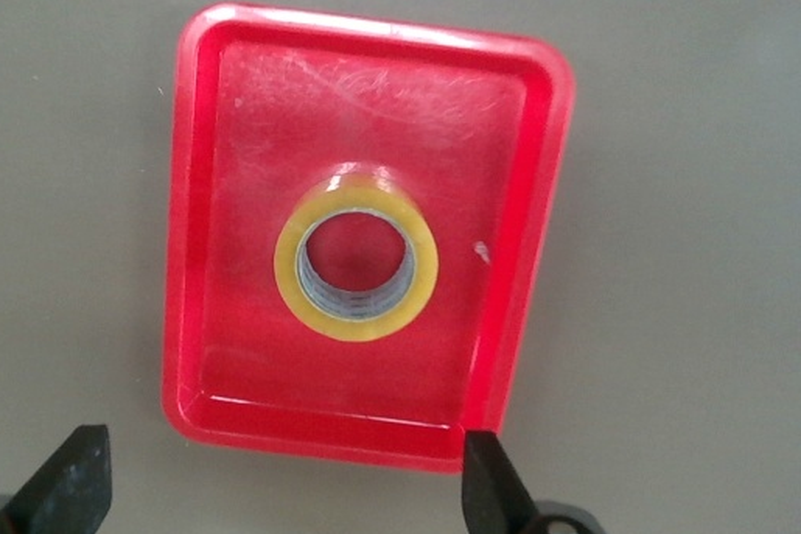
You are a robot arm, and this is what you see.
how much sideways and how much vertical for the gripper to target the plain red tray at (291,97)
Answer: That's 15 mm to the left and 119 mm up.
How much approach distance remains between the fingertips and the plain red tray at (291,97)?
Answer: 284 mm ahead.
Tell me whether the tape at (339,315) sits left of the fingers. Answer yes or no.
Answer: No
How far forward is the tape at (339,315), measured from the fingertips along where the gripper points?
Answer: Approx. 262 mm.
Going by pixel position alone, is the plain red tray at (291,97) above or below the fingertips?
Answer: The plain red tray at (291,97) appears above the fingertips in the picture.
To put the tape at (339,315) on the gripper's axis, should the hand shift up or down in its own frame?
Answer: In gripper coordinates, pointing straight at the tape at (339,315) requires the gripper to move down.
